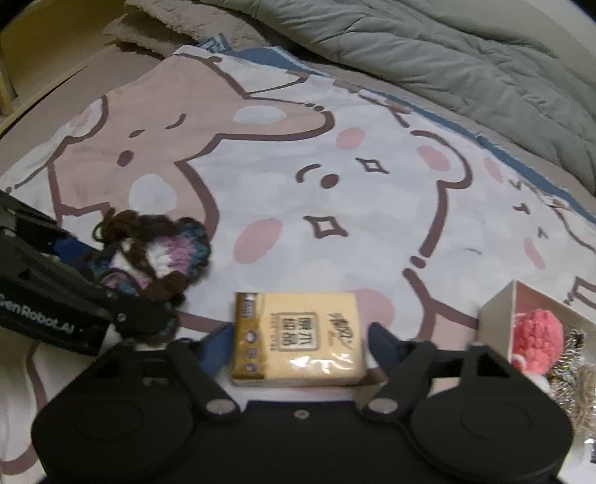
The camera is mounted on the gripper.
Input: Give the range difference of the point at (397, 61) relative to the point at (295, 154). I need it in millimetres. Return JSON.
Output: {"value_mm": 153}
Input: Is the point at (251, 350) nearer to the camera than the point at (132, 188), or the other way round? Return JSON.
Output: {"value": "point at (251, 350)"}
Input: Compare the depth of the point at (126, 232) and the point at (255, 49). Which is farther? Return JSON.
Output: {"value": "point at (255, 49)"}
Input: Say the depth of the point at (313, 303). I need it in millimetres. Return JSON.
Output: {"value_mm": 160}
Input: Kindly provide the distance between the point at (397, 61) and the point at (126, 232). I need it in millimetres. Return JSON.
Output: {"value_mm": 550}
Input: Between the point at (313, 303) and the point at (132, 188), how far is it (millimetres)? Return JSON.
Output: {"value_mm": 216}
